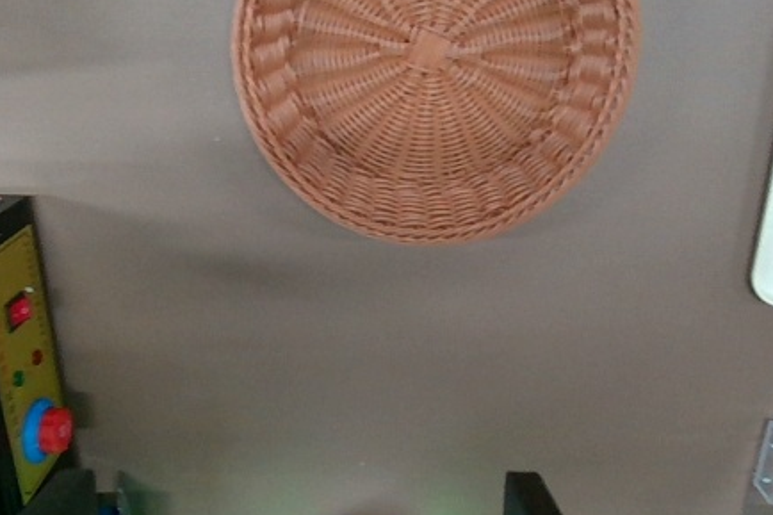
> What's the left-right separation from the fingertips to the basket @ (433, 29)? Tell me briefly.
Maybe 74 mm right.
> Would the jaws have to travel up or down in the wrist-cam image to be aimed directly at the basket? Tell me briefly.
Up in the wrist-cam view.
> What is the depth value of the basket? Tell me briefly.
I'd estimate 537 mm.
